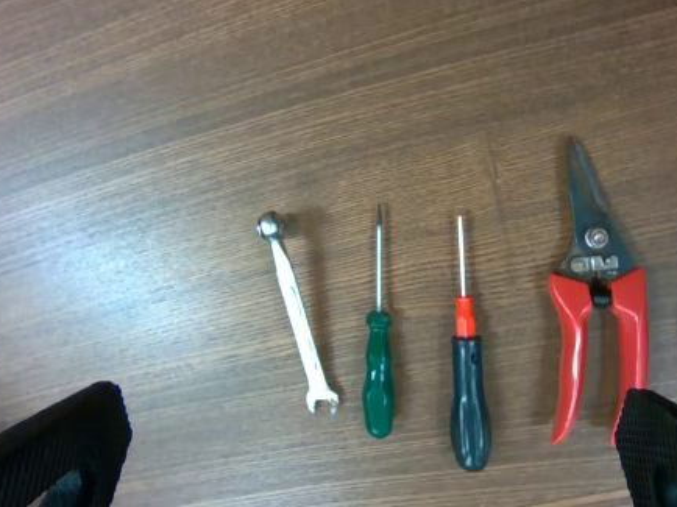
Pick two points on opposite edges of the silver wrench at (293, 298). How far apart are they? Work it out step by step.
Physical size: about 11.9 cm
Opposite edges: (269, 213), (322, 399)
Size in pixels = sqrt((322 - 269)^2 + (399 - 213)^2) = 193 px
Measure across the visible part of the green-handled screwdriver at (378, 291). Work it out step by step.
Physical size: about 13.7 cm
Opposite edges: (378, 206), (378, 437)
Size in pixels = 437 - 206 = 231 px
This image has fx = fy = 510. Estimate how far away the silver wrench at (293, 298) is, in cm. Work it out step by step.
Distance = focal length * physical size / size in pixels = 510 * 11.9 / 193 = 31.4 cm
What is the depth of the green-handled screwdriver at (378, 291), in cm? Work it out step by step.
Distance = focal length * physical size / size in pixels = 510 * 13.7 / 231 = 30.2 cm
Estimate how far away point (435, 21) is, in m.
0.31
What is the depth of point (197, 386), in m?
0.33
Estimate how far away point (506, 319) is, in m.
0.30
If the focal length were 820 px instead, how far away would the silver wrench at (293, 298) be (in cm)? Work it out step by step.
Distance = focal length * physical size / size in pixels = 820 * 11.9 / 193 = 50.6 cm
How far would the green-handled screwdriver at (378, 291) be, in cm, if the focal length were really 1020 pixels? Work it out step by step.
Distance = focal length * physical size / size in pixels = 1020 * 13.7 / 231 = 60.5 cm
